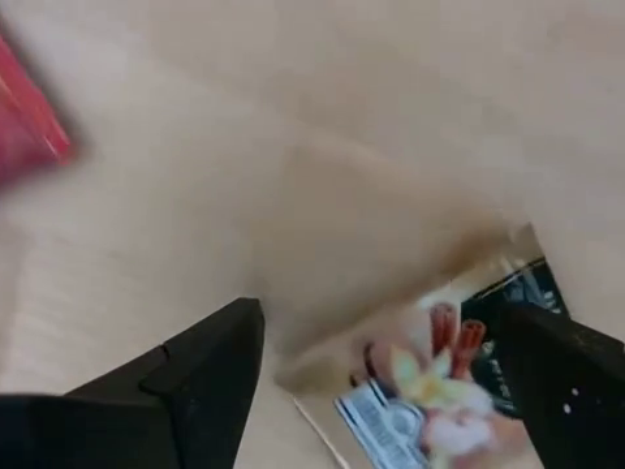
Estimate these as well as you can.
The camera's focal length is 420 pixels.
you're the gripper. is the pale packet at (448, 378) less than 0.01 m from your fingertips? No
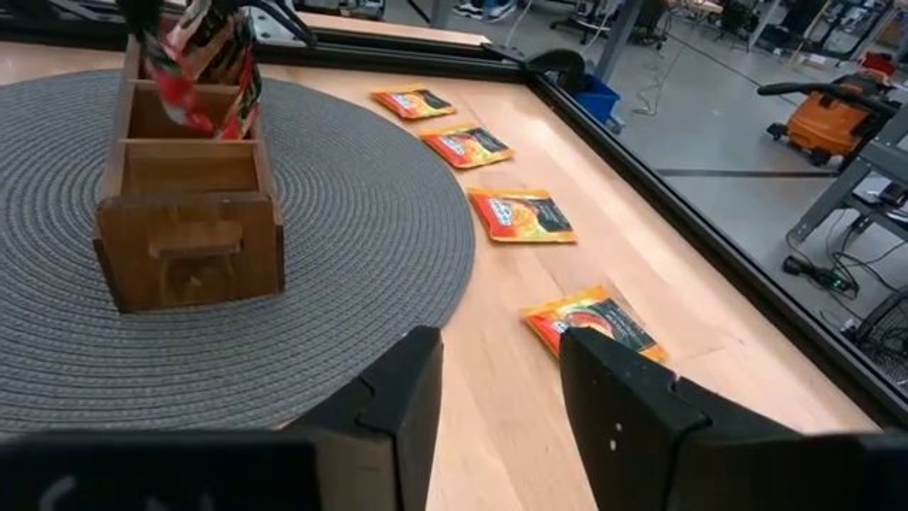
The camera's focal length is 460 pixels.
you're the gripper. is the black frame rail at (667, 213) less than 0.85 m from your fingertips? Yes
